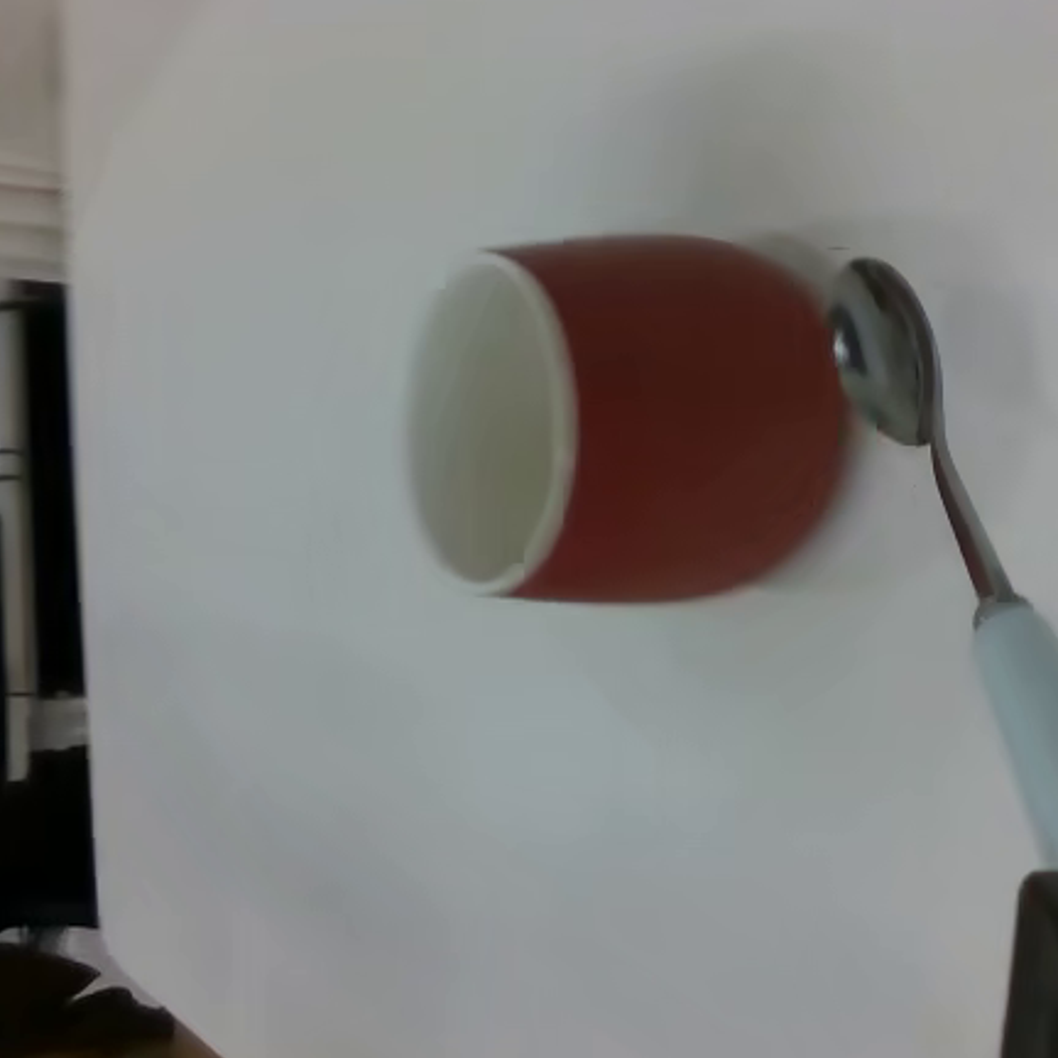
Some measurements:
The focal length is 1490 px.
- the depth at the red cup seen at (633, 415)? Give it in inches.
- 12.5 in.
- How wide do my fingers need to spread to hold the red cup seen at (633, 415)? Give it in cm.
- 10.4 cm.
